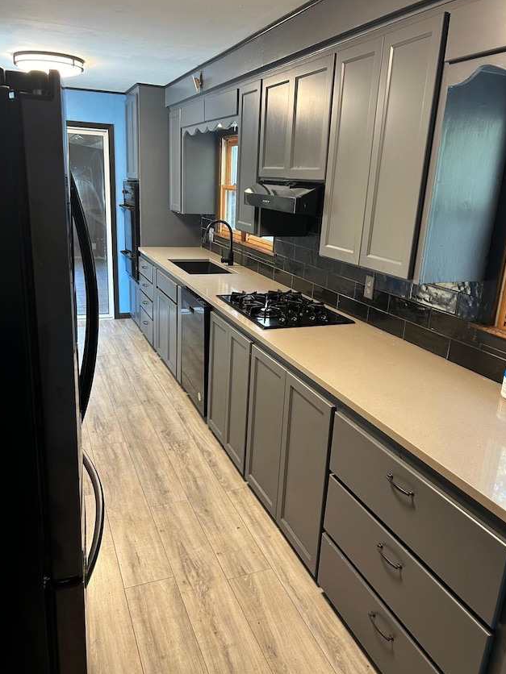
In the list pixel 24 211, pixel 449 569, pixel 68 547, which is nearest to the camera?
pixel 24 211

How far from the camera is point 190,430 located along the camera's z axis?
134 inches

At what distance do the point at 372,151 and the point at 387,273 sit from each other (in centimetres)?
52

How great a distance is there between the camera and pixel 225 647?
186 cm

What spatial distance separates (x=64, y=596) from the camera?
43.4 inches

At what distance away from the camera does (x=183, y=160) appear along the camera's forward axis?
185 inches

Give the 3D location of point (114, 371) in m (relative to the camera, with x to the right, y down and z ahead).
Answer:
(-1.19, 0.29, 4.36)

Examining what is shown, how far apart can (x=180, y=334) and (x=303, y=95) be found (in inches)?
75.8

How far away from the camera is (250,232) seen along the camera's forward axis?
11.0 feet

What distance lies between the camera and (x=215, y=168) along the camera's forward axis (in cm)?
478

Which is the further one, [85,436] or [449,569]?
[85,436]

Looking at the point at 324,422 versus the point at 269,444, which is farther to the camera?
the point at 269,444

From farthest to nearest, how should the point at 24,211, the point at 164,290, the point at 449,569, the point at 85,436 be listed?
the point at 164,290
the point at 85,436
the point at 449,569
the point at 24,211

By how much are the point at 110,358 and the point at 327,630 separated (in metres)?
3.27

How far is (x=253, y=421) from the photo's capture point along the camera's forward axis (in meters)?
2.63

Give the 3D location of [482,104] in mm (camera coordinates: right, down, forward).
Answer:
(789, -801, 1756)

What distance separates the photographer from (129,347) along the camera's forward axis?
16.4 ft

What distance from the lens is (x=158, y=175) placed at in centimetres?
512

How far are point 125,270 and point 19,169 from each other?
5006mm

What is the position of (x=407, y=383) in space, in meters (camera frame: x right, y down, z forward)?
(0.58, 0.18, 1.94)

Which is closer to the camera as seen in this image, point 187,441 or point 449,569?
point 449,569

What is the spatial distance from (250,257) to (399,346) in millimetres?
2038

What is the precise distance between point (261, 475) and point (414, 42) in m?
2.01
